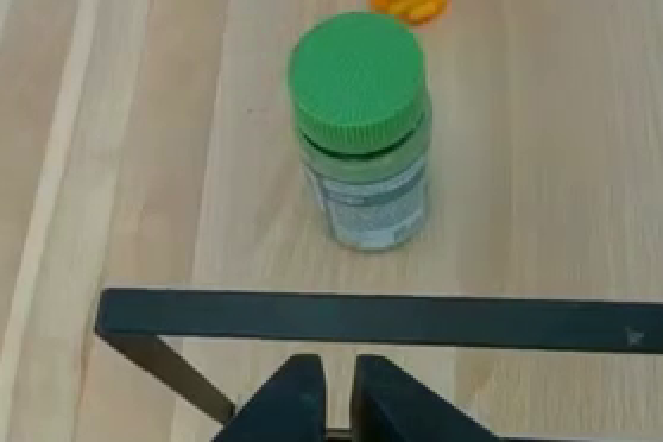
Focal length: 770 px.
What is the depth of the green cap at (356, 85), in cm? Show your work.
Actual span: about 4.7 cm
Endpoints: (356, 13), (356, 153)
Apparent span = 153 - 13 = 140 px
Depth = focal length * actual span / apparent span = 770 * 4.7 / 140 = 25.9 cm
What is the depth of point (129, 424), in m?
0.36
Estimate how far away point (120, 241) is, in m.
0.40
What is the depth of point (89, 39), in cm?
45.4
